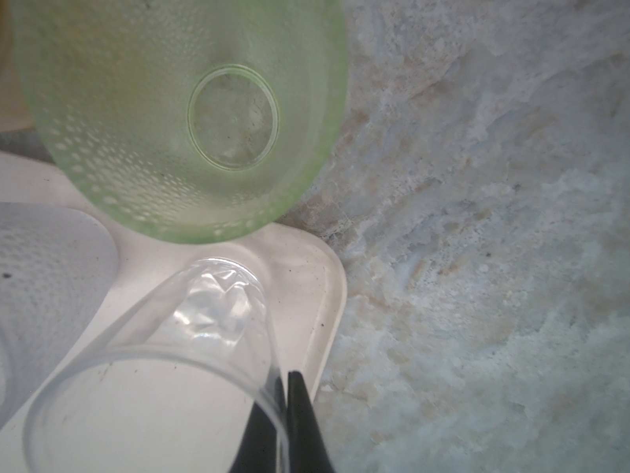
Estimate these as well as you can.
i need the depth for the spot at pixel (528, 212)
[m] About 0.171 m.
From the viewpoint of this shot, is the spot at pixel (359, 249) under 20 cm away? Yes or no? yes
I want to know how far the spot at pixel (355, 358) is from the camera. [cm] I'd estimate 18.0 cm.
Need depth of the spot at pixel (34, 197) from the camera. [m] The depth is 0.120 m.
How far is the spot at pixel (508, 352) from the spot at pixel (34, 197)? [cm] 29.8 cm or so.
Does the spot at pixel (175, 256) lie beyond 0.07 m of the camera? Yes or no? yes
